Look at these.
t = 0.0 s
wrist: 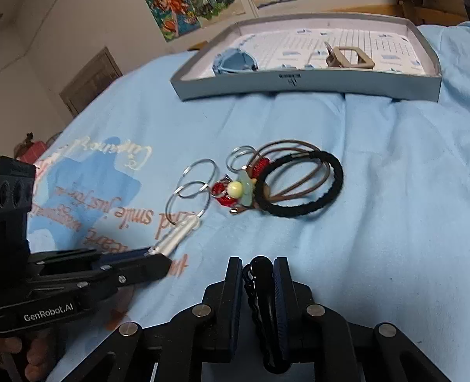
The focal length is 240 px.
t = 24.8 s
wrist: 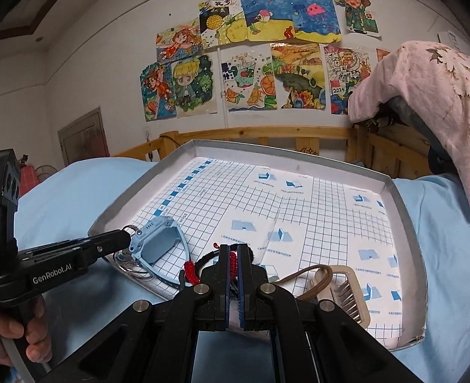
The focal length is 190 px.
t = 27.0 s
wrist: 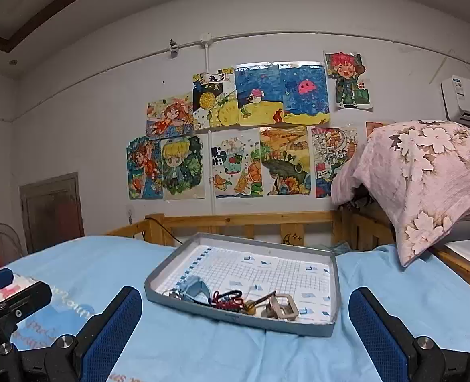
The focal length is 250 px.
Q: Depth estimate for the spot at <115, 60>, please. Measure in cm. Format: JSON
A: {"estimate_cm": 142.3}
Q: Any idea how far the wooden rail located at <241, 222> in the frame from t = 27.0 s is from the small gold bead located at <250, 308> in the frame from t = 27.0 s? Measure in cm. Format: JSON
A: {"estimate_cm": 90.0}
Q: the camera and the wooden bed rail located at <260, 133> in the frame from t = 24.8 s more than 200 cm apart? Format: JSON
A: {"estimate": false}
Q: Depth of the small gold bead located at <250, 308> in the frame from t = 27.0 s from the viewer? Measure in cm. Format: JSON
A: {"estimate_cm": 38.1}
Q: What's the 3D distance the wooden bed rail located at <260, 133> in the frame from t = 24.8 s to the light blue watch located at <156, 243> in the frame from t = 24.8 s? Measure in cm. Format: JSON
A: {"estimate_cm": 87.9}
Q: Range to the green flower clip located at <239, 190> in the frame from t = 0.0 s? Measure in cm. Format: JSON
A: {"estimate_cm": 15.9}
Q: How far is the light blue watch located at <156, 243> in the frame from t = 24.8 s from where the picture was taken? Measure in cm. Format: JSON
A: {"estimate_cm": 16.3}
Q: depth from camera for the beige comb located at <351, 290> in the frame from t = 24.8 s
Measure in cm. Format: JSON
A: {"estimate_cm": 11.3}
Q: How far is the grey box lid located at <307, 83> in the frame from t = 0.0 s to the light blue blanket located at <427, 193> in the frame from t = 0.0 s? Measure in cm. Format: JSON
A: {"estimate_cm": 17.5}
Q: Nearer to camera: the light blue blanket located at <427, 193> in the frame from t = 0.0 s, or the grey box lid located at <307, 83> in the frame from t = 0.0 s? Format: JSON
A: {"estimate": "light blue blanket"}
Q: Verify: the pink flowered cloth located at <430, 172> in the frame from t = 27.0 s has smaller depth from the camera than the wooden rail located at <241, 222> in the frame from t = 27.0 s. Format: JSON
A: {"estimate": true}
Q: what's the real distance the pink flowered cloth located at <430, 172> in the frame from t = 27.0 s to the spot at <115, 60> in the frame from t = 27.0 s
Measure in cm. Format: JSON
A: {"estimate_cm": 185.1}
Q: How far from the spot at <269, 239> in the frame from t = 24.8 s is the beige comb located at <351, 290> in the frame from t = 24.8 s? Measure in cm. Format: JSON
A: {"estimate_cm": 10.1}
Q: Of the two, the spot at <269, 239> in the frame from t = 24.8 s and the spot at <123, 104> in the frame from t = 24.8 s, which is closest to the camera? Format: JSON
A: {"estimate": "spot at <269, 239> in the frame from t = 24.8 s"}
